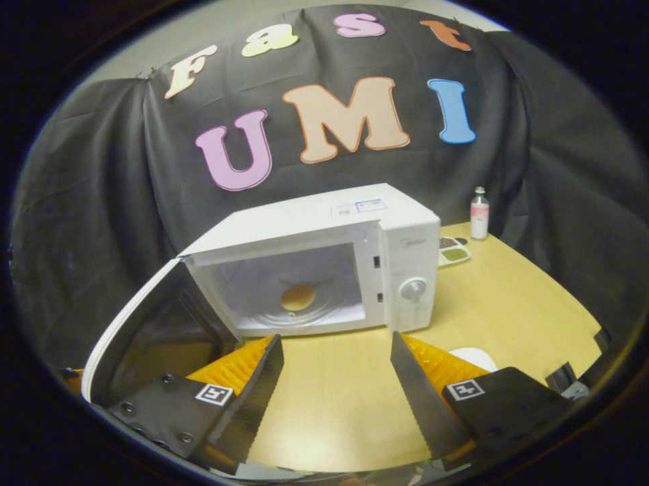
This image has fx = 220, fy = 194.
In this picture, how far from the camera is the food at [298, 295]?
46.4cm.

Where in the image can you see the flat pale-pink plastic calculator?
Not in view.

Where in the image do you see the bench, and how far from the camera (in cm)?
[509, 304], 32.2cm

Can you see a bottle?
Yes.

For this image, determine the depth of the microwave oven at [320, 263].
57.1cm.

